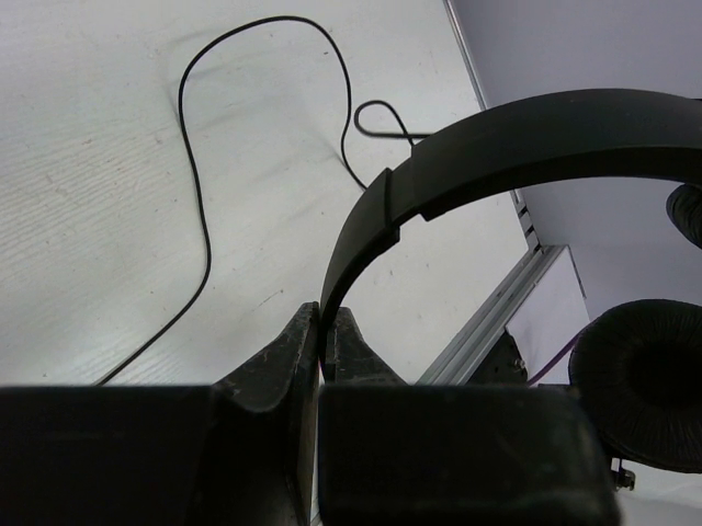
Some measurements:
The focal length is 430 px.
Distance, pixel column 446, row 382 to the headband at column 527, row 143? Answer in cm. 38.5 cm
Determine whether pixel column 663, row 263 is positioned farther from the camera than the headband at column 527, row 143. yes
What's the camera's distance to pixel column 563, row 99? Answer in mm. 90 mm
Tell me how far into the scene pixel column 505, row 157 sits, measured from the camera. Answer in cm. 8.3 cm
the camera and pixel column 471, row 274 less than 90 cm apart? yes
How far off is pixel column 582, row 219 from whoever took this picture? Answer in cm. 56.6 cm
